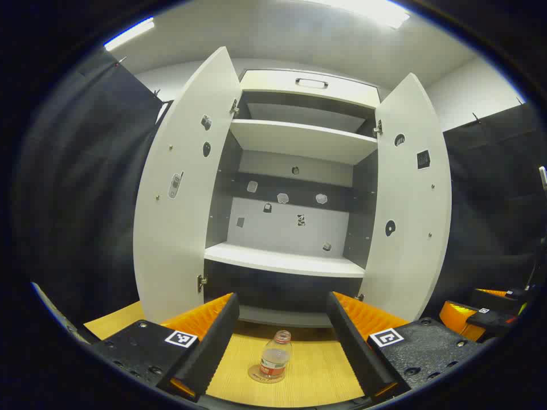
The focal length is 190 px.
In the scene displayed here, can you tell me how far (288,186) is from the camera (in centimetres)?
75.1

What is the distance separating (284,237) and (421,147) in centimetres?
60.2

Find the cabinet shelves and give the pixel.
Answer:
[286, 261]

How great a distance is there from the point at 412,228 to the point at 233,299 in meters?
0.35

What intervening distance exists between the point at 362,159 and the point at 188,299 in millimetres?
804

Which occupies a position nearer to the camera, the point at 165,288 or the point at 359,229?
the point at 165,288

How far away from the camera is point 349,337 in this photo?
0.237ft

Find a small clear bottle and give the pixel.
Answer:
(276,358)

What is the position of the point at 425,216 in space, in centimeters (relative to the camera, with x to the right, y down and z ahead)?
(28.0, 2.2, 24.9)

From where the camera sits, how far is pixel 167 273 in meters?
0.28

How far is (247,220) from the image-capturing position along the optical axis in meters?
0.74

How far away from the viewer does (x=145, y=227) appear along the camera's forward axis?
0.23m

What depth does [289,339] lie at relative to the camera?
0.26 m

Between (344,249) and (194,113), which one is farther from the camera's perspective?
(344,249)

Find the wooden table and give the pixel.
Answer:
[314,376]

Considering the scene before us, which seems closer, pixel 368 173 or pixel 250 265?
pixel 250 265

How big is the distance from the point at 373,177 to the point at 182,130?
56.6cm

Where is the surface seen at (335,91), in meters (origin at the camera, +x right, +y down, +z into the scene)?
(0.245, -0.530, 0.577)

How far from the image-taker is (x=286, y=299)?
0.56 meters

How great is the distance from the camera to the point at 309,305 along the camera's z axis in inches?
20.68
